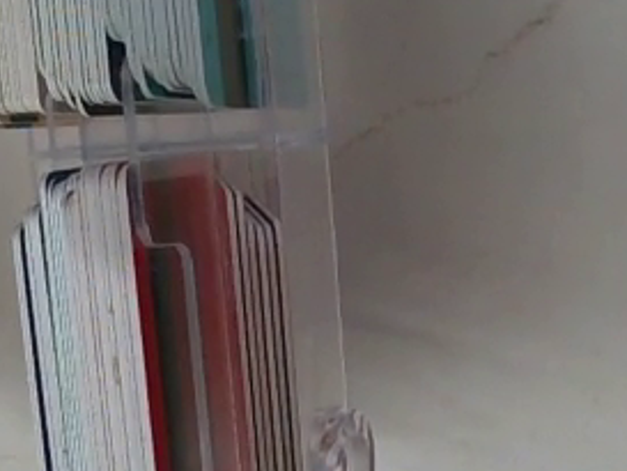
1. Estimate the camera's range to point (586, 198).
around 7.6 in
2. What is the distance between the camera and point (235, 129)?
around 4.6 in
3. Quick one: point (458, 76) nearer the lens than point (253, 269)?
no
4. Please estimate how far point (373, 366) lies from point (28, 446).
around 4.4 in
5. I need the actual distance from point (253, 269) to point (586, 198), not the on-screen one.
around 3.9 in
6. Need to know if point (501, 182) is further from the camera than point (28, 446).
no
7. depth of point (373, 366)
around 8.5 in
